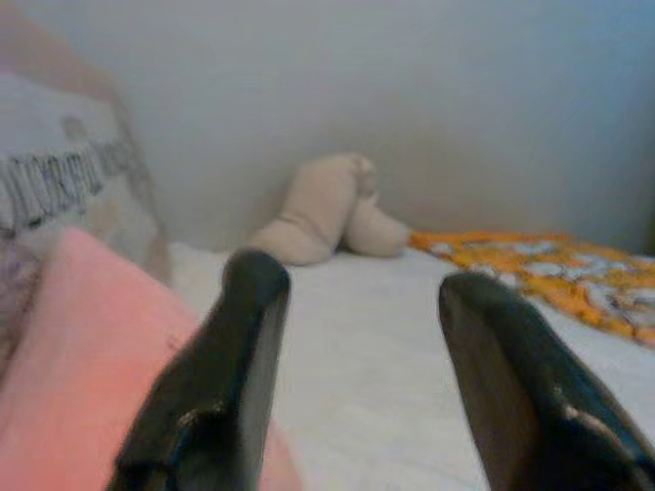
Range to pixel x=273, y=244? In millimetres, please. 1099 millimetres.
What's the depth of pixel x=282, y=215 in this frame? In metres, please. 1.191 metres.
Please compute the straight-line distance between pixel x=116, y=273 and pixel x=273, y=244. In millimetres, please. 789 millimetres.
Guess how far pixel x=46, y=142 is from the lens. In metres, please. 0.453 metres.
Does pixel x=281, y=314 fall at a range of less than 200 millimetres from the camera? Yes.
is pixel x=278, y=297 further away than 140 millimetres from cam No.
